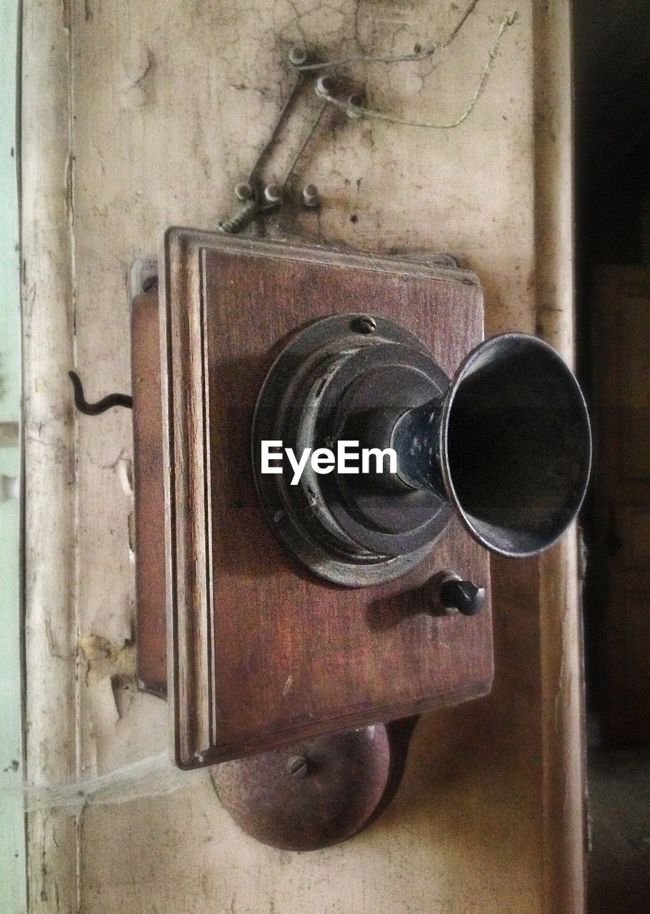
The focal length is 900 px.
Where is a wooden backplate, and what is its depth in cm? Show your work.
Pixel: (225, 543)
Edges: (265, 243), (298, 737)
Size in pixels = √((298 − 265)² + (737 − 243)²) = 495 px
True size ≈ 21.7 cm
Depth = focal length × true size ÷ size in pixels = 900 × 21.7 ÷ 495 = 39.5 cm
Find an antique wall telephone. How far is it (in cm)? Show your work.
Pixel: (329, 539)
Edges: (293, 845), (356, 256)
Size in pixels = √((356 − 293)² + (845 − 256)²) = 592 px
True size ≈ 26.0 cm
Depth = focal length × true size ÷ size in pixels = 900 × 26.0 ÷ 592 = 39.5 cm
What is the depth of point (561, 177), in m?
0.59
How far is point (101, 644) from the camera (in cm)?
54.9
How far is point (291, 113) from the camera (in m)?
0.56
